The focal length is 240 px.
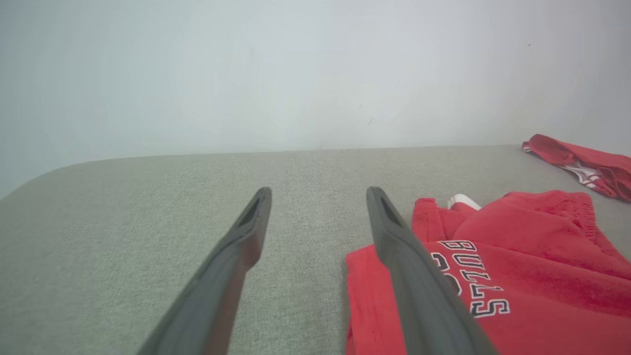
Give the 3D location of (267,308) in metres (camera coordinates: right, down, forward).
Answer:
(-0.036, 0.090, 0.176)

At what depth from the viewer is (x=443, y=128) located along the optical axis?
63.7cm

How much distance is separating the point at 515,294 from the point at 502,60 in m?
0.650

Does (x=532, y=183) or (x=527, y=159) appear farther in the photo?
(x=527, y=159)

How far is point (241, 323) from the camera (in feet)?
0.544

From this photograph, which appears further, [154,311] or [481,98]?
[481,98]

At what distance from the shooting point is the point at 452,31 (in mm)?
511

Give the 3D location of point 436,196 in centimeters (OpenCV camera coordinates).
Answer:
(15.2, 1.1, 30.0)

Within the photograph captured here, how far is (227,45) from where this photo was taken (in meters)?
0.445

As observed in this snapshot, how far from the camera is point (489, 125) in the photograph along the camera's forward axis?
660 millimetres

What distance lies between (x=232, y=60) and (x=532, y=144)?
62.4 cm

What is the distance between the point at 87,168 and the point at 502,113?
3.050 ft

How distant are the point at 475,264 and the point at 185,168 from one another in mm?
352

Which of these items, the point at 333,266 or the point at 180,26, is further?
the point at 180,26

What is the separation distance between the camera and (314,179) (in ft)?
1.046

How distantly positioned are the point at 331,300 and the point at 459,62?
62.3 cm

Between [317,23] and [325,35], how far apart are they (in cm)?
2.6

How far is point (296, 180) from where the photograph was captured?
1.032 feet

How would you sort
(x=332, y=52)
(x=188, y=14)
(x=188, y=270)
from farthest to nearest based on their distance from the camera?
1. (x=332, y=52)
2. (x=188, y=14)
3. (x=188, y=270)

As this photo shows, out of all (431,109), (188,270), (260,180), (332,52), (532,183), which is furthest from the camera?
(431,109)

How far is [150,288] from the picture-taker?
0.599 ft

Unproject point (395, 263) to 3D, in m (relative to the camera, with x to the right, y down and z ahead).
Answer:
(0.026, 0.025, 0.078)

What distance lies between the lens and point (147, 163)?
13.78 inches
